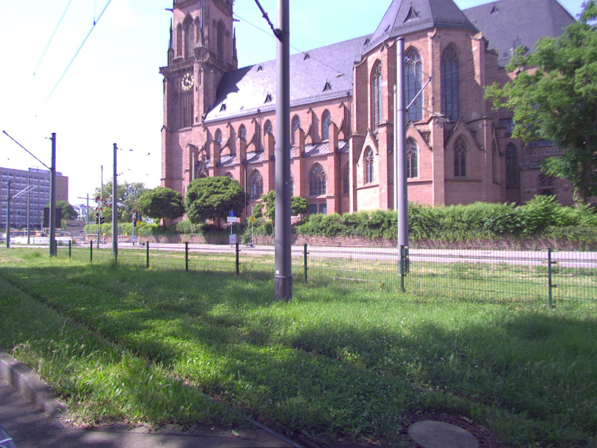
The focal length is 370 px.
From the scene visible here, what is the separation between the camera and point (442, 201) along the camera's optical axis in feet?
115

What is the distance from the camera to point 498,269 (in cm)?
1442

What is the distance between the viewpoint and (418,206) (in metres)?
31.2

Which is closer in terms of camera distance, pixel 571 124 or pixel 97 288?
pixel 97 288

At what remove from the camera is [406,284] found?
9938 millimetres

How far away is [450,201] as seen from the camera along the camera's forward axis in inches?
1405

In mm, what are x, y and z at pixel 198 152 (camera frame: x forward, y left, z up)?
(63164, 17329, 12088)

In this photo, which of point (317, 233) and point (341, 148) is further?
point (341, 148)

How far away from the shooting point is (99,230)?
61.3m

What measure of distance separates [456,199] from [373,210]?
303 inches

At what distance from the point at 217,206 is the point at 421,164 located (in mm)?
21481

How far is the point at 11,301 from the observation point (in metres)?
7.31

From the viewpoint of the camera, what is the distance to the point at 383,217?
31644 mm

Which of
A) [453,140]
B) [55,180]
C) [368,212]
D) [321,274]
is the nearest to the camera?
[321,274]

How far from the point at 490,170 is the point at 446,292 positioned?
104 feet

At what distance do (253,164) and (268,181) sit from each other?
4.32m

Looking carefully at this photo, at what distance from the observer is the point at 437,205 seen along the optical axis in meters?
30.2

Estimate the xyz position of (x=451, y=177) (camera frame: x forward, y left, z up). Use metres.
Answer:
(35.78, -14.11, 4.19)

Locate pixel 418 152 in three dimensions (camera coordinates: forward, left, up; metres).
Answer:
(36.42, -11.31, 6.58)

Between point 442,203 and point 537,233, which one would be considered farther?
point 442,203

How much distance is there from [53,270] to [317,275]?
10836 millimetres

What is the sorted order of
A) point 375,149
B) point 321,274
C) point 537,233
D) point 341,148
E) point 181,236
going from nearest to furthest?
point 321,274, point 537,233, point 375,149, point 181,236, point 341,148

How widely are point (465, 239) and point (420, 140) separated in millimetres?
12069
